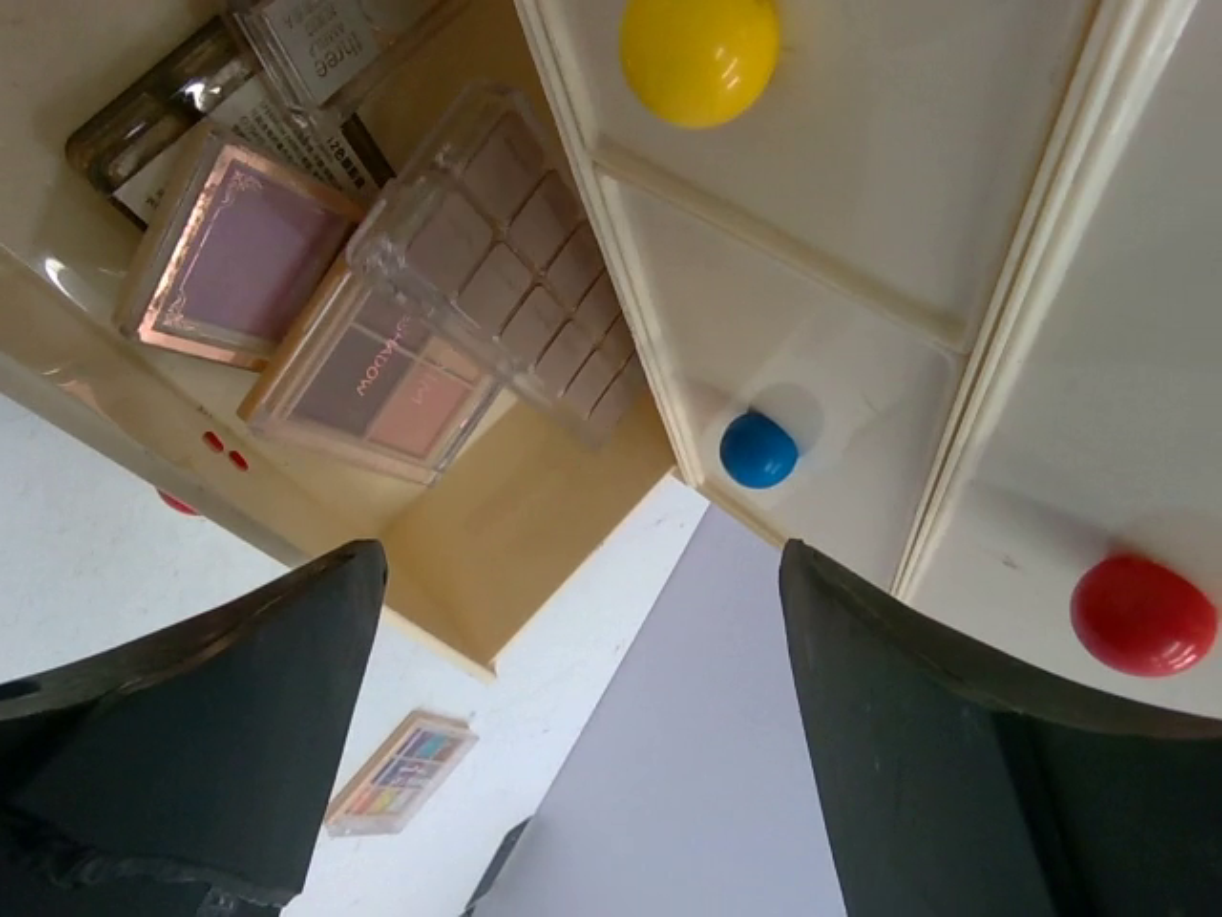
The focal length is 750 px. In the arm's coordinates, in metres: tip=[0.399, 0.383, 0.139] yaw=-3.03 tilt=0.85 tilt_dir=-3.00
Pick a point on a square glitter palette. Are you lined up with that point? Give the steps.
Square glitter palette: at (363, 386)
Going straight down, the gripper lands at: (343, 372)
Gap right in the picture ≈ 0.003 m
Gap up in the picture ≈ -0.007 m
Picture right, in the arm's axes = (cos(yaw), sin(yaw)) = (cos(-3.03), sin(-3.03)) = (-0.994, -0.111)
Picture up, in the arm's axes = (-sin(yaw), cos(yaw)) = (0.111, -0.994)
Move = gap right × picture right + gap up × picture up = 0.003 × (-0.994, -0.111) + (-0.007) × (0.111, -0.994) = (-0.004, 0.007) m
Goal = tip + move = (0.399, 0.383) + (-0.004, 0.007) = (0.395, 0.390) m
Length of the move = √((-0.004)² + 0.007²) = 0.008 m
Lined up (within 0.02 m)? 0.008 < 0.02, so yes
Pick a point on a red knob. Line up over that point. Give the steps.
Red knob: at (1142, 619)
Going straight down, the gripper lands at: (343, 372)
Gap right in the picture ≈ 0.038 m
Gap up in the picture ≈ 0.023 m, ignoring height (the point only appears below the landing spot because of the viewpoint)
Picture right, in the arm's axes = (cos(yaw), sin(yaw)) = (cos(-3.03), sin(-3.03)) = (-0.994, -0.111)
Picture up, in the arm's axes = (-sin(yaw), cos(yaw)) = (0.111, -0.994)
Move = gap right × picture right + gap up × picture up = 0.038 × (-0.994, -0.111) + 0.023 × (0.111, -0.994) = (-0.035, -0.027) m
Goal = tip + move = (0.399, 0.383) + (-0.035, -0.027) = (0.364, 0.356) m
Length of the move = √((-0.035)² + (-0.027)²) = 0.044 m
Already lined up (within 0.02 m)? 0.044 ≥ 0.02, so no
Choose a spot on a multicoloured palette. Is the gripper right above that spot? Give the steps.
Multicoloured palette: at (388, 791)
Going straight down, the gripper lands at: (343, 372)
Gap right in the picture ≈ -0.043 m, ignoring height (the point only appears right of the landing spot because of the viewpoint)
Gap up in the picture ≈ -0.299 m
Picture right, in the arm's axes = (cos(yaw), sin(yaw)) = (cos(-3.03), sin(-3.03)) = (-0.994, -0.111)
Picture up, in the arm's axes = (-sin(yaw), cos(yaw)) = (0.111, -0.994)
Move = gap right × picture right + gap up × picture up = -0.043 × (-0.994, -0.111) + (-0.299) × (0.111, -0.994) = (0.010, 0.302) m
Goal = tip + move = (0.399, 0.383) + (0.010, 0.302) = (0.409, 0.685) m
Length of the move = √(0.010² + 0.302²) = 0.302 m
Lined up (within 0.02 m)? 0.302 ≥ 0.02, so no
